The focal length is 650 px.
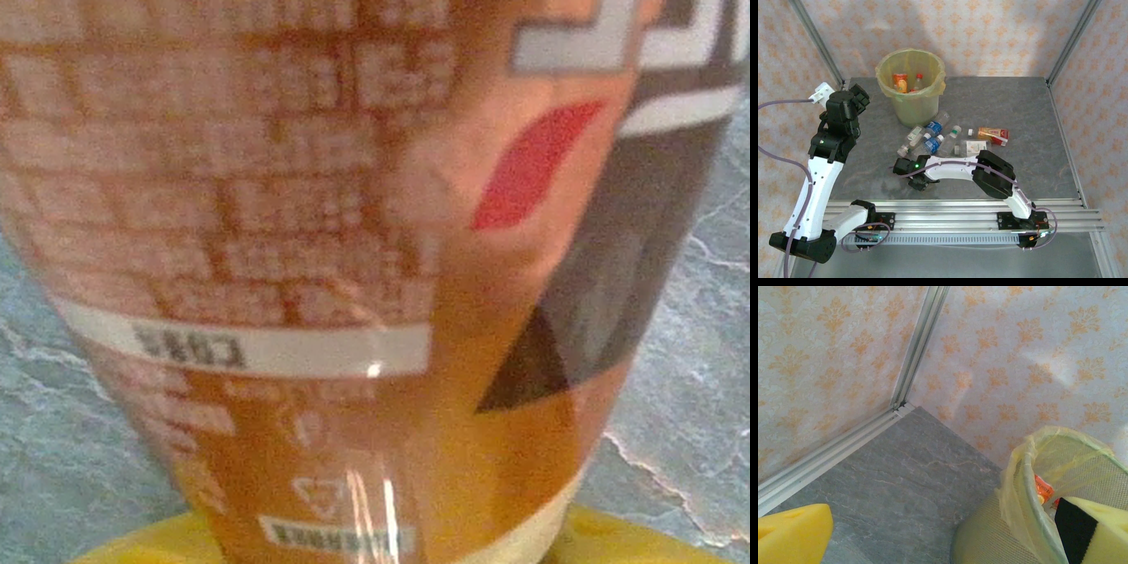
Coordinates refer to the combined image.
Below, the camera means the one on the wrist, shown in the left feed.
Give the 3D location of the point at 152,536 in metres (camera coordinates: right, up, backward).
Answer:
(-0.026, -0.030, -0.076)

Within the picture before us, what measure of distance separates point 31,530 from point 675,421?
95mm

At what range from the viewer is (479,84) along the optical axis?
0.142 feet

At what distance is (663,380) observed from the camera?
93 mm

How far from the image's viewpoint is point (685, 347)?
0.092 metres

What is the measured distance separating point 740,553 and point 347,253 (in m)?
0.096

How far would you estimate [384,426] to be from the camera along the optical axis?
0.052 m

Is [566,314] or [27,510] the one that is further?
[27,510]

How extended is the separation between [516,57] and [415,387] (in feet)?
0.084

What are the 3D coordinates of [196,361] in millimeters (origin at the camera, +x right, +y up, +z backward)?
(-14, -6, -52)

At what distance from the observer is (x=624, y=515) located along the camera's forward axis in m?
0.099

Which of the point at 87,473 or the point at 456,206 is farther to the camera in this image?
the point at 87,473

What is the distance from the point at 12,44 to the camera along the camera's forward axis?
0.045 m

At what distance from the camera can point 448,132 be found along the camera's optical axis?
0.044 metres

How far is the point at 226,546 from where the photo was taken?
0.214 feet

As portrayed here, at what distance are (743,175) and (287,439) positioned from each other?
73 millimetres

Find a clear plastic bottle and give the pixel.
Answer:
(372,226)
